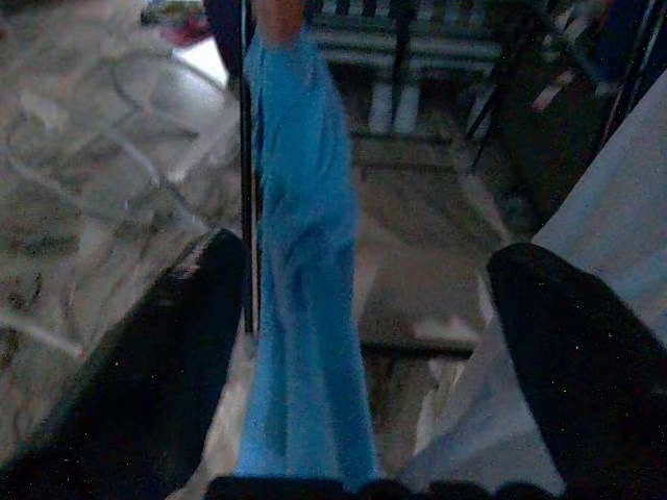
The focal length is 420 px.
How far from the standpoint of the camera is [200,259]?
0.265 feet

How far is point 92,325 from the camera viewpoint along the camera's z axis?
0.870 metres

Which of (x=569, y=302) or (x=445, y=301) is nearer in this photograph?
(x=569, y=302)

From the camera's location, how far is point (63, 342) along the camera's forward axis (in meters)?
0.785

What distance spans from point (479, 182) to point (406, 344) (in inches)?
22.56

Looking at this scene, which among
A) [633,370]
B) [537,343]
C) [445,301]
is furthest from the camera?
[445,301]

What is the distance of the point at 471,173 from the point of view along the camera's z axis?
1.230 metres

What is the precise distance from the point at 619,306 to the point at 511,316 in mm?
24

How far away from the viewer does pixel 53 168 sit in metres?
1.167

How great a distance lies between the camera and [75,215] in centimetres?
106.2

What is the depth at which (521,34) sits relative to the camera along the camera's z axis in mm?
982

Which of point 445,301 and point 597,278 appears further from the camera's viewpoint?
point 445,301

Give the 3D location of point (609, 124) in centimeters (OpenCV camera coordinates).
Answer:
(41.8, -17.9, 63.7)

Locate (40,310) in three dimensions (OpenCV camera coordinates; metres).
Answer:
(-0.616, 0.143, 0.883)

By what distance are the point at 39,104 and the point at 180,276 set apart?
41.97 inches

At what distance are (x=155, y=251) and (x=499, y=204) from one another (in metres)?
0.896

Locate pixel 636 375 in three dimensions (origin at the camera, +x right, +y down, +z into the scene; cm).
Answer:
(4.3, 1.9, 6.0)

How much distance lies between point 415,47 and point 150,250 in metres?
0.874

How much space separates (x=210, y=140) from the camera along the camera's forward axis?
3.287 feet

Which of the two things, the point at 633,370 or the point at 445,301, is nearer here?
the point at 633,370

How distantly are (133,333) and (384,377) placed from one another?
816mm

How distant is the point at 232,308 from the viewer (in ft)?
0.304

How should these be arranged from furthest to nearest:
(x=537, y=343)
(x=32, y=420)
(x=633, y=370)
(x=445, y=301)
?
(x=445, y=301) > (x=32, y=420) > (x=537, y=343) > (x=633, y=370)
